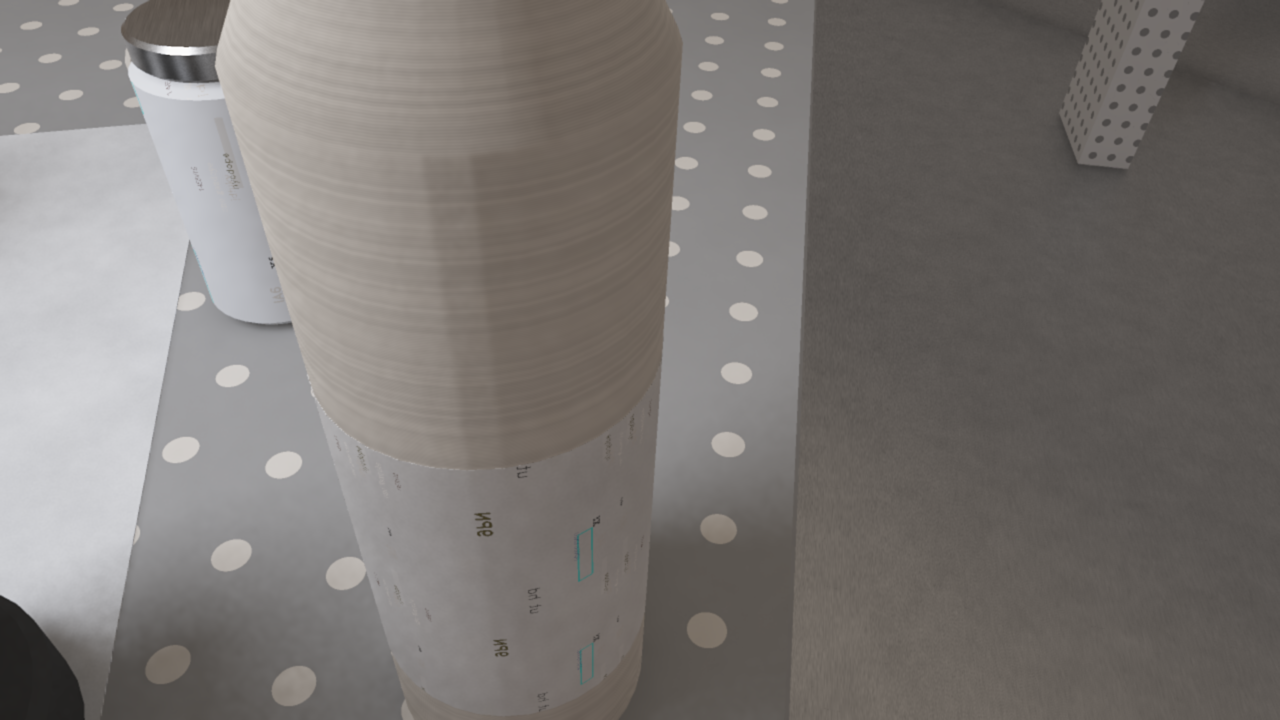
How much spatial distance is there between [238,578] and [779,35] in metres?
0.582

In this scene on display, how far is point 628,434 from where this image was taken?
21.7cm

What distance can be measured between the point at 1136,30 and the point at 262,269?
7.323ft

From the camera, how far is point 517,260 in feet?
0.533

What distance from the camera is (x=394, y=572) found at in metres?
0.237

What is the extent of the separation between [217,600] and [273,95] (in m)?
0.260

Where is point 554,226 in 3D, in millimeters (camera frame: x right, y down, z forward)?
(-15, -24, 161)

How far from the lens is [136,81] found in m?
0.380

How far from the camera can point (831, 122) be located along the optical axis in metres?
2.451

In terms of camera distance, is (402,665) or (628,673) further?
(628,673)

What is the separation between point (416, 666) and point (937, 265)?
189.2cm

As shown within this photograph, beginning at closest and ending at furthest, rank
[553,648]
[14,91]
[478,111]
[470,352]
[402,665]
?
1. [478,111]
2. [470,352]
3. [553,648]
4. [402,665]
5. [14,91]

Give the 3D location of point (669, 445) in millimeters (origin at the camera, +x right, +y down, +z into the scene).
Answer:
(13, 39, 412)

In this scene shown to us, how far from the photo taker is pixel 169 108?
0.376 metres

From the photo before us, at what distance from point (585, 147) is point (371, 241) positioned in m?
0.041

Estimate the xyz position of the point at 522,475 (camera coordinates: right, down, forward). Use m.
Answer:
(-0.026, 0.026, 0.202)

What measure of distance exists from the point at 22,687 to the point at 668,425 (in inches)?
10.10

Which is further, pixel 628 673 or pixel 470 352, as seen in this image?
pixel 628 673

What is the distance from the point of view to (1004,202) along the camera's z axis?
219.1 centimetres

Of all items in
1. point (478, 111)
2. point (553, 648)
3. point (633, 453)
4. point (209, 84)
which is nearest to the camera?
point (478, 111)

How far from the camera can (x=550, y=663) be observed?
0.260 m

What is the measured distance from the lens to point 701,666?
33.4 centimetres
